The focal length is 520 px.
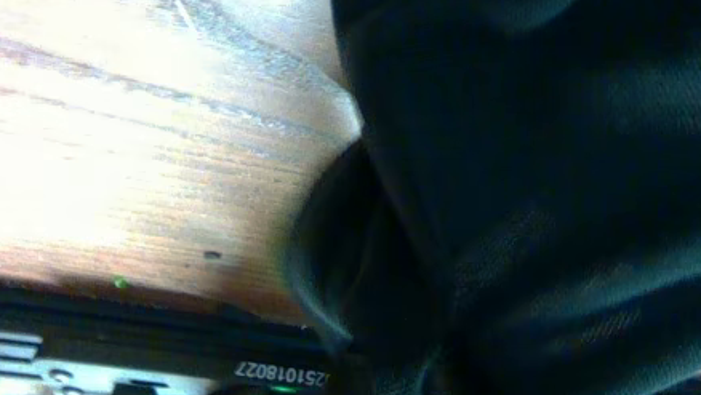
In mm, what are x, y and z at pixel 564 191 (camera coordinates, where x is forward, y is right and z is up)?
(133, 57, 2)

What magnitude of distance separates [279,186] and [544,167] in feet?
0.27

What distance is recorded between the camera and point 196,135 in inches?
6.07

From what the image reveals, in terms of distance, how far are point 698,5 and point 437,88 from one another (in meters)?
0.06

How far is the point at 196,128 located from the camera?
0.500 ft

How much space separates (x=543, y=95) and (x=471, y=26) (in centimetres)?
2.5

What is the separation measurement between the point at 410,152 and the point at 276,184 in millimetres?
55

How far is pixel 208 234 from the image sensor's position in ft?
0.64

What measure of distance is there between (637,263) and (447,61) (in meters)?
0.08

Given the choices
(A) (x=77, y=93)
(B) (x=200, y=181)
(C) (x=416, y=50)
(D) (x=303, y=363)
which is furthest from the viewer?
(D) (x=303, y=363)

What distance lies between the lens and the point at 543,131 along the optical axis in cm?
12.5

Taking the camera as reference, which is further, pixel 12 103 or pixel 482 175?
pixel 12 103

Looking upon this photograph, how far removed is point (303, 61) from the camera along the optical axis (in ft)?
0.42

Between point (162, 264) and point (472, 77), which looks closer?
point (472, 77)

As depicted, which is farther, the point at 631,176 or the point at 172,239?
the point at 172,239

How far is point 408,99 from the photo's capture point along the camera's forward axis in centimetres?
12.2

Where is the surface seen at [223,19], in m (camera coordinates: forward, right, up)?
(0.123, -0.029, 0.042)

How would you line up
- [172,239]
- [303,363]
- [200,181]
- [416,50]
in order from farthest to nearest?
1. [303,363]
2. [172,239]
3. [200,181]
4. [416,50]

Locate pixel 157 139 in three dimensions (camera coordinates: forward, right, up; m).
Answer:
(0.158, -0.056, 0.017)

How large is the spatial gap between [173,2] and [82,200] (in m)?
0.09

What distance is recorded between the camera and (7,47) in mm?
137

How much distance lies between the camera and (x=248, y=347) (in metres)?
0.23

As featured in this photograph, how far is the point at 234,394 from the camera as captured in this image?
0.23 metres
